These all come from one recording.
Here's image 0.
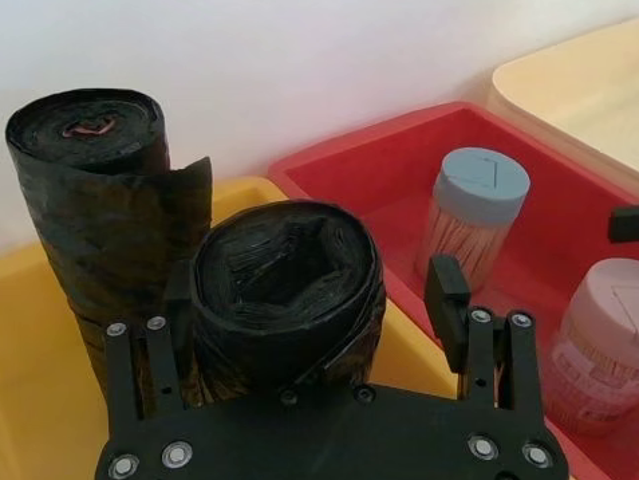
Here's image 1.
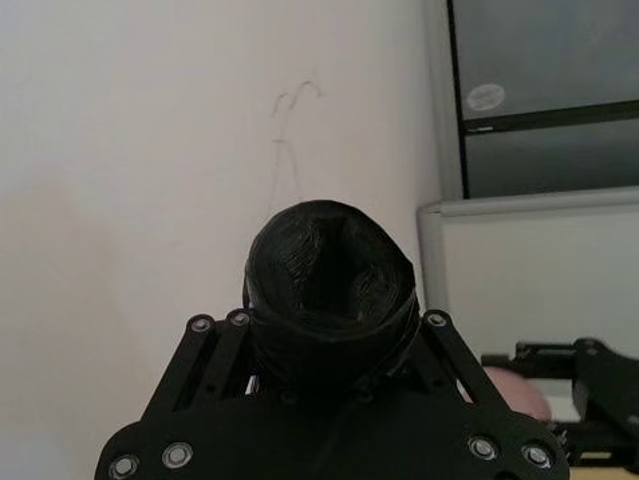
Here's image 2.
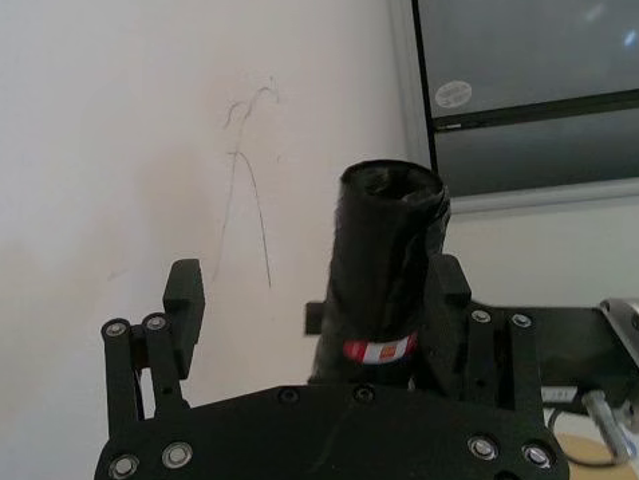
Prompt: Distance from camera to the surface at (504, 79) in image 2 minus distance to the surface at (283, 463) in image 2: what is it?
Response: ~44.0 inches.

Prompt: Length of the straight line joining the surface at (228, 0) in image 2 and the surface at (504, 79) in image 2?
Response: ~40.3 inches.

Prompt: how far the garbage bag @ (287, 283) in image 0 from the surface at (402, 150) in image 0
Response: ~10.9 inches.

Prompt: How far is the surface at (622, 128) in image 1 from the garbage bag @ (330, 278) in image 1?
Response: ~51.5 inches.

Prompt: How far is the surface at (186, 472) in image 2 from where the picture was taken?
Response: ~4.1 inches.

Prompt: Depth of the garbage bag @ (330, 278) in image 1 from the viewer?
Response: ~5.6 inches.

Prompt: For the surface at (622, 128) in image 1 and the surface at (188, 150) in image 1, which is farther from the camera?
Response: The surface at (622, 128) in image 1.

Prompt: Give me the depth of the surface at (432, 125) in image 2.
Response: ~50.4 inches.

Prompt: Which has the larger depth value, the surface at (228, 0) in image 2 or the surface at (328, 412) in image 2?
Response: The surface at (228, 0) in image 2.

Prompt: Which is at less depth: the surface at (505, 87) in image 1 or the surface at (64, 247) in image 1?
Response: The surface at (64, 247) in image 1.

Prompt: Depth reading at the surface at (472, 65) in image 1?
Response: ~48.8 inches.

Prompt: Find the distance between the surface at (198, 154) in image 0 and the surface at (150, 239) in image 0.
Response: ~5.4 inches.

